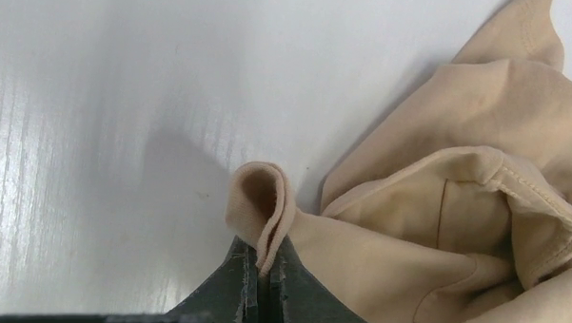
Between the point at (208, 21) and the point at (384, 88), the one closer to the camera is the point at (208, 21).
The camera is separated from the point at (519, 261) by 19.1cm.
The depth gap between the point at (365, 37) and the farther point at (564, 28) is 6.3cm.
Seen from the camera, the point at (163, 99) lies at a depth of 14.7cm.
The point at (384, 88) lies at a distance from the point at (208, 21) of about 8.5cm.
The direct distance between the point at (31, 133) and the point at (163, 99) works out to 4.4cm.
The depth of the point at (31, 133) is 12.8cm.
